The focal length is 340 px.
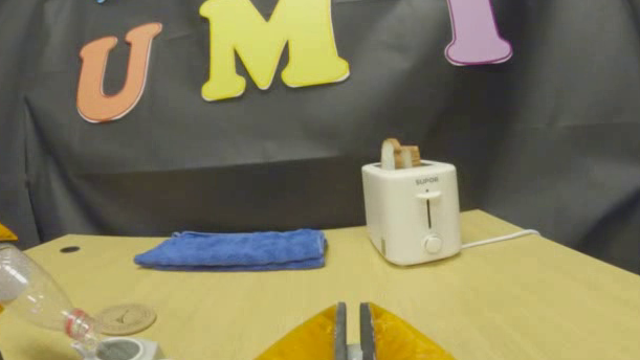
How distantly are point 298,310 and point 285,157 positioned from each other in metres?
0.412

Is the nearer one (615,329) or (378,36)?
(615,329)

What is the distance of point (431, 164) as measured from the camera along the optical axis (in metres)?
0.532

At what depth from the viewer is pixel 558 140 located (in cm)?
59.4

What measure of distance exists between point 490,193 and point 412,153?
0.929 feet

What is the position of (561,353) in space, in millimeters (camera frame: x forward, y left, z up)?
(197, -201, -180)

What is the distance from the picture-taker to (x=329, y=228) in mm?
749

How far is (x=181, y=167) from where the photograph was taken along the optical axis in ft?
2.489

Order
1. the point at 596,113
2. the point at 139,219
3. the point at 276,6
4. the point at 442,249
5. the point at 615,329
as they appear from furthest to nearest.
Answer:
the point at 139,219, the point at 276,6, the point at 596,113, the point at 442,249, the point at 615,329

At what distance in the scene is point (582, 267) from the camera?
340 millimetres

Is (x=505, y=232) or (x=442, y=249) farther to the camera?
(x=505, y=232)

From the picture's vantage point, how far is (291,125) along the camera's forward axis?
0.720 meters

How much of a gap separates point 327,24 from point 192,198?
1.820 feet

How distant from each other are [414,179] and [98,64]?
3.122 feet

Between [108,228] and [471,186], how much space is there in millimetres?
960

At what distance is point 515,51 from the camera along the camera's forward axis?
23.05 inches

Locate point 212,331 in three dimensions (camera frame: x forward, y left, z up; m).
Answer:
(0.342, 0.130, -0.201)

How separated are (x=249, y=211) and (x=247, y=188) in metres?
0.061

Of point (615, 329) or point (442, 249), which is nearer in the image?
point (615, 329)

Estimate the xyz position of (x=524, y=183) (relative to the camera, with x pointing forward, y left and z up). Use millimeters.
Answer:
(646, -451, -16)

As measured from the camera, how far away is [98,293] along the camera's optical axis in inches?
16.82

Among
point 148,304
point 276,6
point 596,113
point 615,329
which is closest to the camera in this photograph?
point 615,329

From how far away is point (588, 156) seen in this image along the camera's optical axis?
56.6cm
